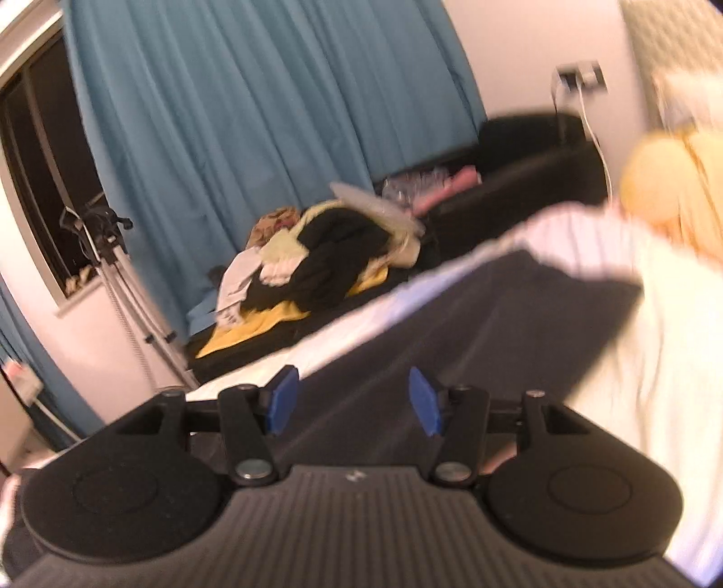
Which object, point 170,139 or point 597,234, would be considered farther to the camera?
point 170,139

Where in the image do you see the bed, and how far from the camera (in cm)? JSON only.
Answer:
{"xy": [482, 324], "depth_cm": 35.6}

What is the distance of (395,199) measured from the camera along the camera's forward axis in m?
1.31

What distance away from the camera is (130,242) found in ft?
3.66

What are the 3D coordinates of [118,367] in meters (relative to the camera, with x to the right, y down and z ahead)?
(-1.287, 0.403, 1.466)

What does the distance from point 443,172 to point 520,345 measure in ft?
3.92

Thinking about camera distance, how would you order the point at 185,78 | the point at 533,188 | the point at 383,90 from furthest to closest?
the point at 383,90, the point at 185,78, the point at 533,188

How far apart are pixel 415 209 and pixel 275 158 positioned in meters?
0.61

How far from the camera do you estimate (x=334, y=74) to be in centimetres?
121.8

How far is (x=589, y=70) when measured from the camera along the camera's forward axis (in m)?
0.74

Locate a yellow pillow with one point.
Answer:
(668,182)

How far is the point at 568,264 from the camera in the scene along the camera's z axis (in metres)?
0.40

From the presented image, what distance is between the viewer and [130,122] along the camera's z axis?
1.03 metres

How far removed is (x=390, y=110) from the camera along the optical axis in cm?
134.8

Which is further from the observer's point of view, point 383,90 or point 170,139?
point 383,90

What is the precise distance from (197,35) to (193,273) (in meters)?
1.06

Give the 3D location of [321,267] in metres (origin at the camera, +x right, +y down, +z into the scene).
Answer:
(-0.099, -0.070, 0.952)

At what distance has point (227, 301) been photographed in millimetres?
1076

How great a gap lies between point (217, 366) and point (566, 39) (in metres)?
1.61
